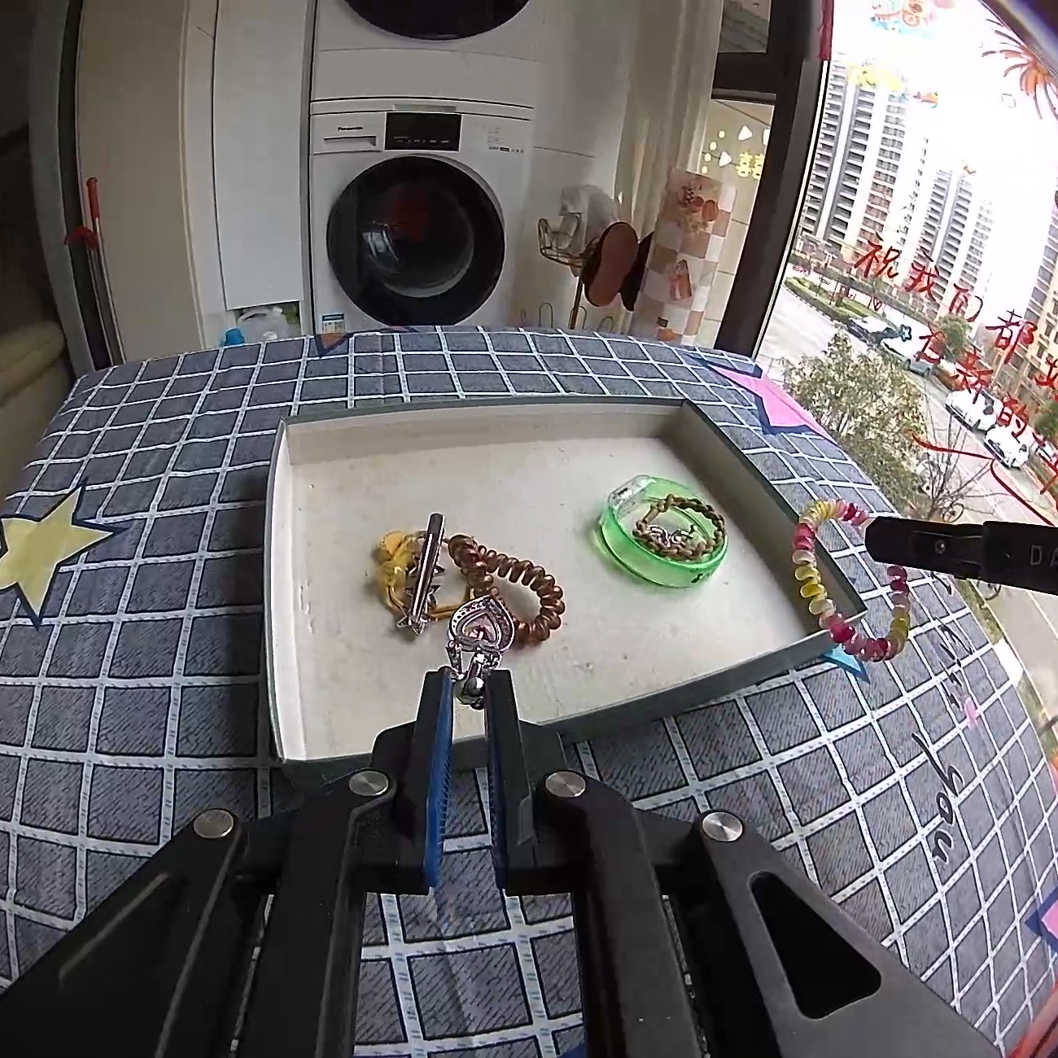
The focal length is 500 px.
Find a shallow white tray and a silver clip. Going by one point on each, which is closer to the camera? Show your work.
Shallow white tray: pixel (520, 475), depth: about 30.7 cm
Silver clip: pixel (479, 630), depth: about 13.8 cm
Depths: 13.8 < 30.7
Closer: silver clip
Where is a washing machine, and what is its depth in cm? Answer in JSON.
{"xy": [416, 185], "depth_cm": 99.3}
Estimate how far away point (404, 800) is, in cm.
7.4
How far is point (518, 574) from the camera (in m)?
0.234
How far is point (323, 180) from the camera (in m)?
1.002
